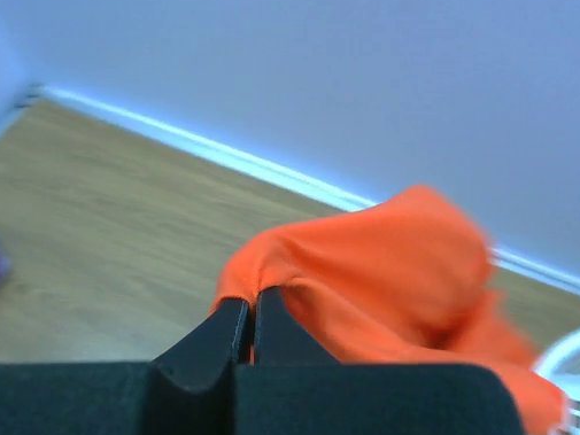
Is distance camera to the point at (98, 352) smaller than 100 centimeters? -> Yes
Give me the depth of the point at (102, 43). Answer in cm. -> 68.8
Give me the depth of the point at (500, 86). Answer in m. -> 0.488
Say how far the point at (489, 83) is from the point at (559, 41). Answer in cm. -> 7.5
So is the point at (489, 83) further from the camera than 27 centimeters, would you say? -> Yes
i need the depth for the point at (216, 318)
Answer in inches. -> 4.0
